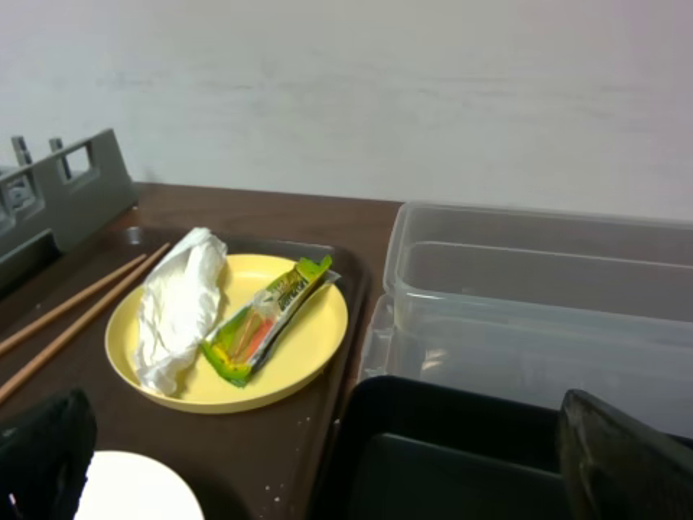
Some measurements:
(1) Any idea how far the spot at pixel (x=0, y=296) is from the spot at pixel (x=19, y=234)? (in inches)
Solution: 2.4 in.
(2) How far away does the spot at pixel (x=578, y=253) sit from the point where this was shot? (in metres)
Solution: 0.361 m.
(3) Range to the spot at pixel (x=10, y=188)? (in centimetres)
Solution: 41.5 cm.
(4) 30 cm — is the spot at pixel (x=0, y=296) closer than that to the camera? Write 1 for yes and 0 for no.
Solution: 0
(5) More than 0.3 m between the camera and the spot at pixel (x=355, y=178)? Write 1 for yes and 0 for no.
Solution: 1
